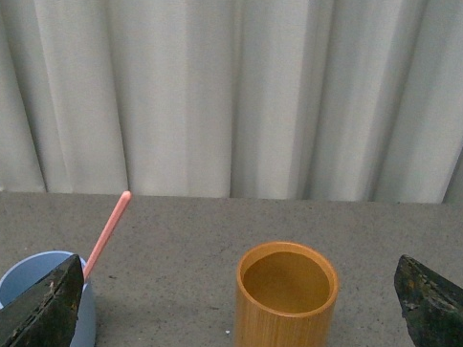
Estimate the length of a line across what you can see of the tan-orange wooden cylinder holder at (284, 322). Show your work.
Actual span ≈ 7.5 cm
Edges: (235, 321), (329, 325)
Apparent span = sqrt((329 - 235)^2 + (325 - 321)^2) = 94 px
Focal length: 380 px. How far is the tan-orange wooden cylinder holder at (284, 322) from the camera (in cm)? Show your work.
Distance from the camera = focal length * actual span / apparent span = 380 * 7.5 / 94 = 30.3 cm
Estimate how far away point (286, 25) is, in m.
0.505
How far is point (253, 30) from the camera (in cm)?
53.9
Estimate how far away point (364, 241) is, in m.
0.541
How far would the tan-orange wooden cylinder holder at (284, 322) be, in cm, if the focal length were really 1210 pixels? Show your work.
Distance from the camera = focal length * actual span / apparent span = 1210 * 7.5 / 94 = 96.5 cm
